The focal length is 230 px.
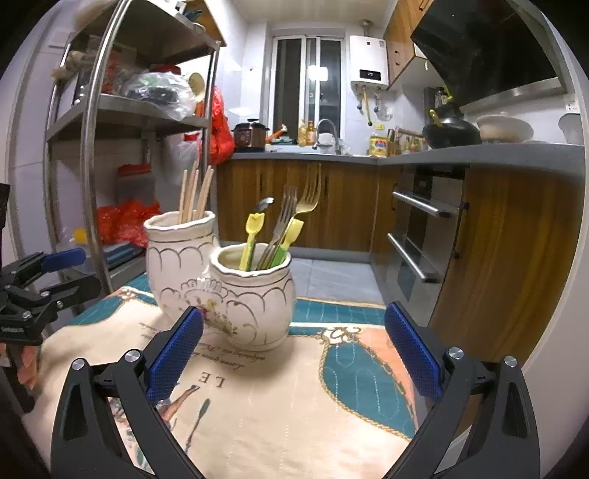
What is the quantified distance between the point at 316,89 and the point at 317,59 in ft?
1.252

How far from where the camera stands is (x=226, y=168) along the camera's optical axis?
5.203 ft

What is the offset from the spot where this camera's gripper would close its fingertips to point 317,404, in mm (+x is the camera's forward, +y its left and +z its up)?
(31, -18, -103)

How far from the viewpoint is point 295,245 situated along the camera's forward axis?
1.710m

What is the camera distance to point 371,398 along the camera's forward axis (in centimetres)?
16.2

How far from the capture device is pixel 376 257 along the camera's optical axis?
4.726 ft

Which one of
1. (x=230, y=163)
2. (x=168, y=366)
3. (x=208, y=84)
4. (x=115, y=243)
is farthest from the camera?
(x=230, y=163)

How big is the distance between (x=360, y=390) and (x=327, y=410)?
0.127 feet

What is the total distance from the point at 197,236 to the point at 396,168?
1134mm

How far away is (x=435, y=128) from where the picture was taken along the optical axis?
0.800 m

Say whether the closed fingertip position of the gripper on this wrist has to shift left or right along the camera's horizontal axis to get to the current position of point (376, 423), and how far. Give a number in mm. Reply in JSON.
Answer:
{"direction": "right", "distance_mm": 66}

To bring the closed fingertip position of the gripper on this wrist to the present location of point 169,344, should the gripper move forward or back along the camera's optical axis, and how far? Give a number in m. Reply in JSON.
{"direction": "back", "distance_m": 0.057}

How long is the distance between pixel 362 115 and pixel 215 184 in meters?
1.431

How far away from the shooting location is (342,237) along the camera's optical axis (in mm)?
1639

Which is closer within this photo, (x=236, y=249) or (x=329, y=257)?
(x=236, y=249)

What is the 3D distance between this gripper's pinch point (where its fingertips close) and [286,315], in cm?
9.6

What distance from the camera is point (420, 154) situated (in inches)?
26.44

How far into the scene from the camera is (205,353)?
8.30 inches

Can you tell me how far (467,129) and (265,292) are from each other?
1.085 m

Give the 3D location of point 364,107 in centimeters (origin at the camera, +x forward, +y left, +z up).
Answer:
(173.3, -63.9, 124.6)

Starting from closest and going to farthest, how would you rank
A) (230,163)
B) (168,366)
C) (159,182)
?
(168,366), (159,182), (230,163)

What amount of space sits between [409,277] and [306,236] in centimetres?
94.7

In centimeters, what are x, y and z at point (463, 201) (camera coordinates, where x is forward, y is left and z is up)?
(45.6, -43.0, 10.9)

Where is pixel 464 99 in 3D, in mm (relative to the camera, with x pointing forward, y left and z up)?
(853, -1014, 864)

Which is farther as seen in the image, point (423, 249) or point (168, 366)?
point (423, 249)

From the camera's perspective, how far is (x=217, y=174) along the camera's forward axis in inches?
63.44

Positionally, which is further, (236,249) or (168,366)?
(236,249)
